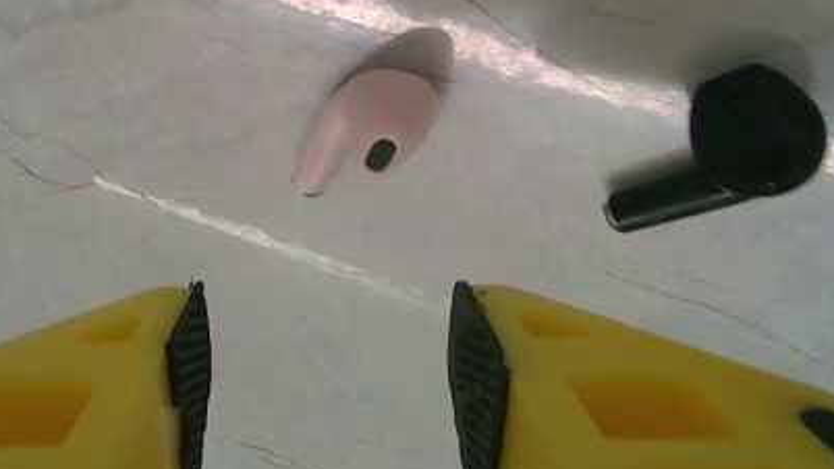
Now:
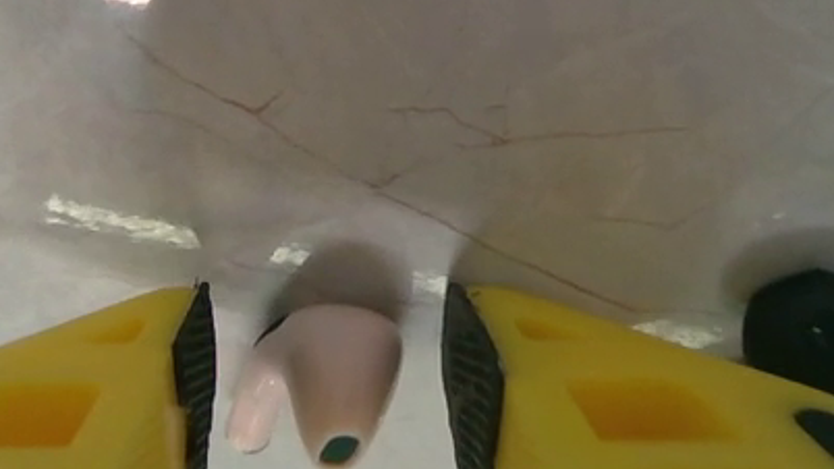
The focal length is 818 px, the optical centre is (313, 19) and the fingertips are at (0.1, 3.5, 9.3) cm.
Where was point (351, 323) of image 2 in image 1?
[402, 84]
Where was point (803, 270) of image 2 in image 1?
[743, 65]
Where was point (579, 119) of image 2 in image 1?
out of view
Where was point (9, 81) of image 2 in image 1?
out of view
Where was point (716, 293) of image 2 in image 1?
[675, 80]
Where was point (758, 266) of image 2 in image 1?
[707, 60]
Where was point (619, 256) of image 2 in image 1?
[606, 44]
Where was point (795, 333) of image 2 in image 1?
[729, 115]
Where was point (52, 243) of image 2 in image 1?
[190, 8]
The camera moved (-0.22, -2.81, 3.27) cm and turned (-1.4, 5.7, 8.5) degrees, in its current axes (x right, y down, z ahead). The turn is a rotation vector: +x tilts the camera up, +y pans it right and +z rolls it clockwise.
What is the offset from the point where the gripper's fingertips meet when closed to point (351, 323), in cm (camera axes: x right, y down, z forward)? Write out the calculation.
In image 1: (402, 84)
Lens distortion: small
Corrected for the turn = (402, 84) rotated by (1.4, -5.7, -8.5) degrees = (328, 56)
Parallax in y = 56 - 323 = -267 px
Pixels from centre = 56 - 19 = 37 px
Depth = (focal length * move down - pixels from centre * move ahead) / parallax = (818 * (-2.81) - 37 * 3.27) / (-267) = (-2298.58 - 120.99) / (-267) = -2419.57 / (-267) = 9.1 cm
Right of the camera = (x - centre x) * depth / focal length = (351 - 313) * 9.1 / 818 = 0.4 cm
Down from the camera = (y - centre y) * depth / focal length = (323 - 19) * 9.1 / 818 = 3.4 cm
Offset = (right, down, depth) - fingertips = (0.4, 3.4, 9.1) - (0.1, 3.5, 9.3) = (0.3, -0.1, -0.2) cm
If I closed now, would that point be between the fingertips? yes
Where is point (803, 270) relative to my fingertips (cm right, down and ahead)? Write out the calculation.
In image 1: (743, 65)
Lens distortion: small
Corrected for the turn = (743, 65) rotated by (1.4, -5.7, -8.5) degrees = (645, -12)
Parallax in y = -12 - 270 = -282 px
Pixels from centre = -12 - 19 = -31 px
Depth = (focal length * move down - pixels from centre * move ahead) / parallax = (818 * (-2.81) - (-31) * 3.27) / (-282) = (-2298.58 - (-101.37)) / (-282) = -2197.21 / (-282) = 7.8 cm
Right of the camera = (x - centre x) * depth / focal length = (803 - 313) * 7.8 / 818 = 4.7 cm
Down from the camera = (y - centre y) * depth / focal length = (270 - 19) * 7.8 / 818 = 2.4 cm
Offset = (right, down, depth) - fingertips = (4.7, 2.4, 7.8) - (0.1, 3.5, 9.3) = (4.6, -1.1, -1.5) cm
If I closed now, would that point be between the fingertips? maybe
